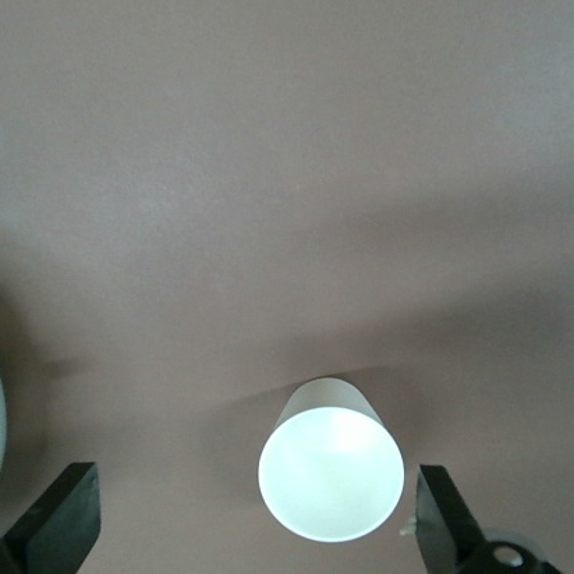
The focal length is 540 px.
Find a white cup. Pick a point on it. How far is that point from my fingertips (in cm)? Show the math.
Where the fingertips would meet: pixel (257, 494), depth ≈ 16.4 cm
White cup: pixel (332, 468), depth ≈ 28.7 cm
Forward = object depth − fingertip depth = 28.7 − 16.4 = 12.3 cm
Right of the fingertips ≈ 3.2 cm
Down from the fingertips ≈ 3.3 cm
Distance = √(forward² + right² + down²) = √(12.3² + 3.2² + 3.3²) = 13.1 cm
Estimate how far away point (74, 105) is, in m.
0.343
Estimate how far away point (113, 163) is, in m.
0.348
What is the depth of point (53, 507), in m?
0.124
